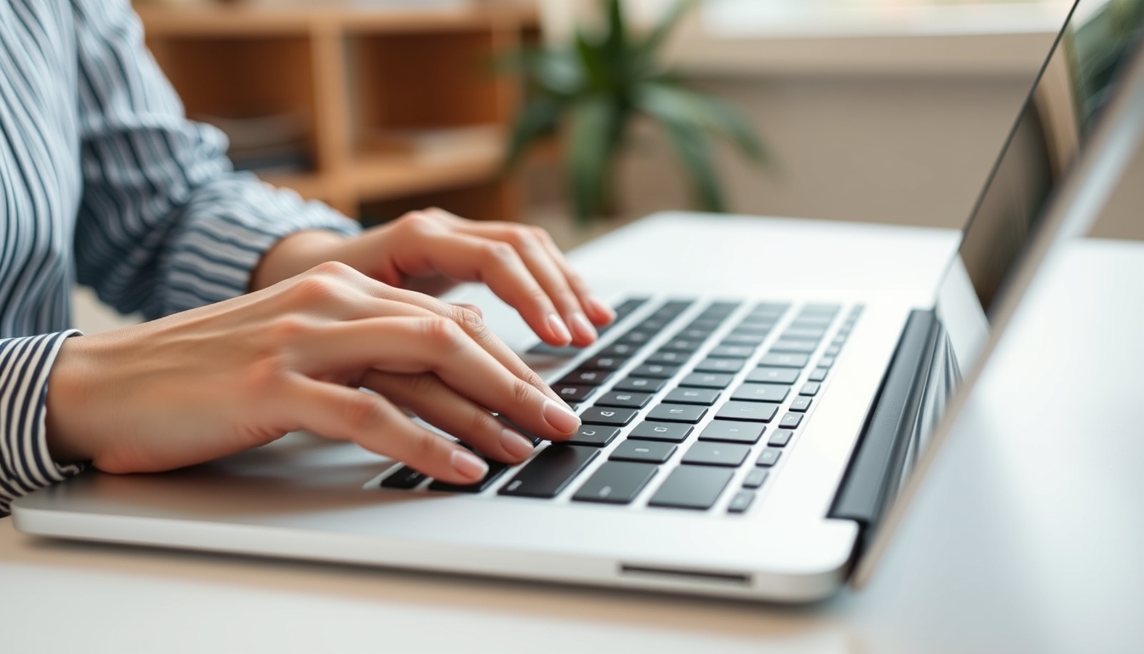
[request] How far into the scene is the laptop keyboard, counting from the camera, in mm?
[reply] 645 mm.
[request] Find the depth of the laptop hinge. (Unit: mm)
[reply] It's about 612 mm away.
